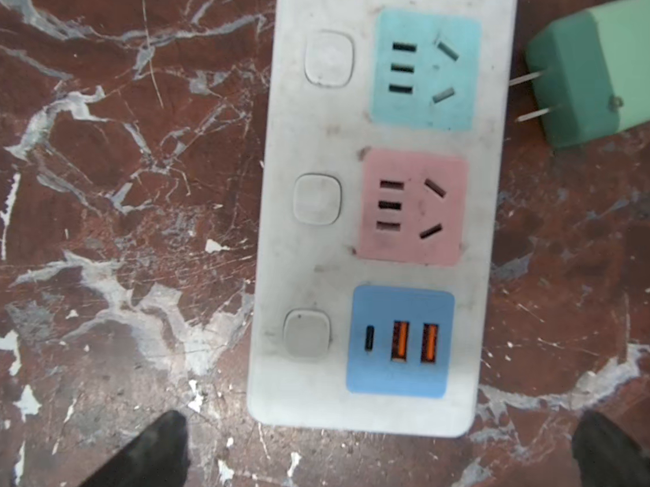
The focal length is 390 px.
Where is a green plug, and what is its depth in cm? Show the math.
Location: (608, 55)
Edges: (595, 7), (628, 127)
Size in pixels = √((628 − 595)² + (127 − 7)²) = 124 px
Physical size ≈ 4.0 cm
Distance = focal length × physical size ÷ size in pixels = 390 × 4.0 ÷ 124 = 12.6 cm
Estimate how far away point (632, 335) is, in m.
0.167
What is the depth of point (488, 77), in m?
0.129
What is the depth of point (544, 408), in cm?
16.6
